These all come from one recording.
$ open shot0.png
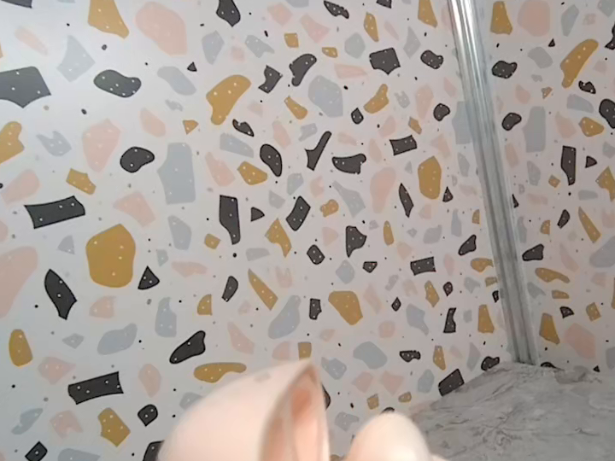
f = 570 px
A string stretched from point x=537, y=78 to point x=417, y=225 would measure 29.3 cm.
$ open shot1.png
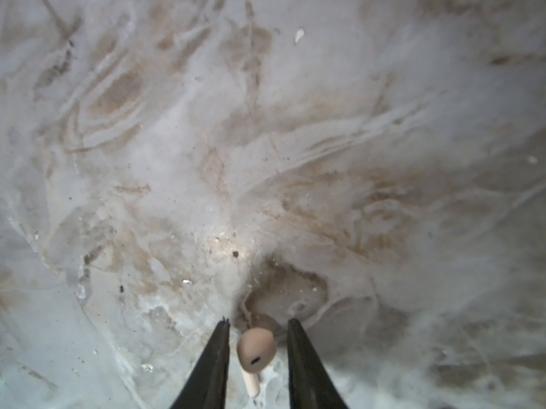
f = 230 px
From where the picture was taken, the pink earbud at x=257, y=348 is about 9.3 cm away.
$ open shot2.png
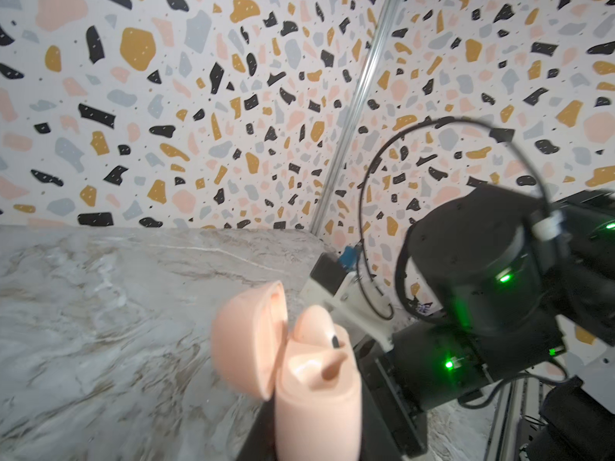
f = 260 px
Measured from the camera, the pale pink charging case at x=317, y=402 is 5.6 cm away.
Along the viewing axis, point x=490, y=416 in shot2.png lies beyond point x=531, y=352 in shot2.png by 26.9 cm.
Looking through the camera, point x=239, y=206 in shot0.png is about 76.9 cm away.
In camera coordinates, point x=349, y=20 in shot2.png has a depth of 76.8 cm.
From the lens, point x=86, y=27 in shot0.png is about 69.1 cm away.
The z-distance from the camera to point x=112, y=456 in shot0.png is 67.4 cm.
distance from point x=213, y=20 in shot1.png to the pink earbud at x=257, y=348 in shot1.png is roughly 11.5 cm
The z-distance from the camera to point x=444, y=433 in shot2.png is 36.2 cm.
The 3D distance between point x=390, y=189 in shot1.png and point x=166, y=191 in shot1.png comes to 8.5 cm.
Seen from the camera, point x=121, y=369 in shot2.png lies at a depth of 29.9 cm.
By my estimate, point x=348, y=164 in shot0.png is 85.5 cm from the camera.
